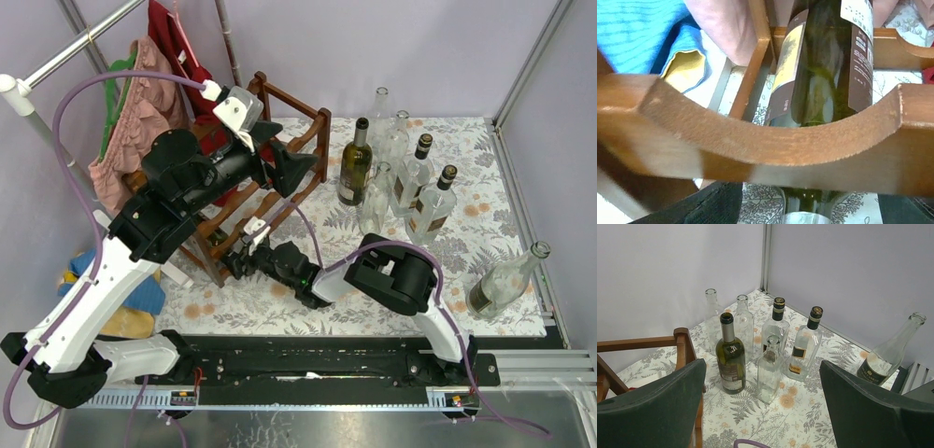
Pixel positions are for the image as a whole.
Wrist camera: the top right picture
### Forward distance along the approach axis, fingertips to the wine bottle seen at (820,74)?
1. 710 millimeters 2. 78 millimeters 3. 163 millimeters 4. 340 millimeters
2

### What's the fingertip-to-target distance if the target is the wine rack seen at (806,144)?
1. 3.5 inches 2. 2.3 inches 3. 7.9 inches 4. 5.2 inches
2

